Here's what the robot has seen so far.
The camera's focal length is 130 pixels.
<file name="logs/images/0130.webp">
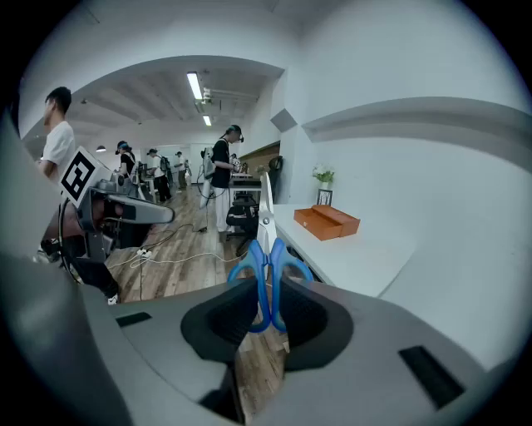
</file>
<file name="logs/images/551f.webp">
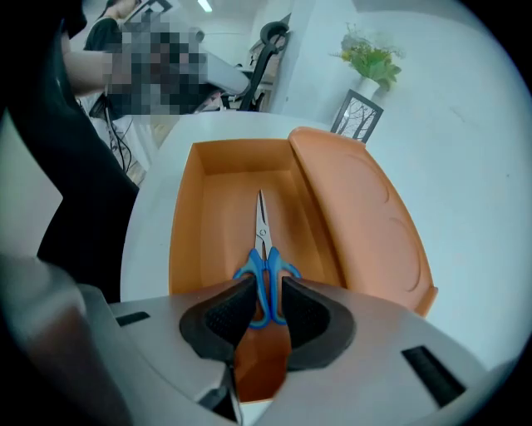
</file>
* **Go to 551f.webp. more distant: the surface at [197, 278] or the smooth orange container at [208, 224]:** the smooth orange container at [208, 224]
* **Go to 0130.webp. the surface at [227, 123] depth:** 5.22 meters
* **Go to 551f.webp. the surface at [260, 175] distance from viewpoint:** 0.22 meters
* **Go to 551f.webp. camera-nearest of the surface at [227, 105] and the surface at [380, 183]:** the surface at [380, 183]
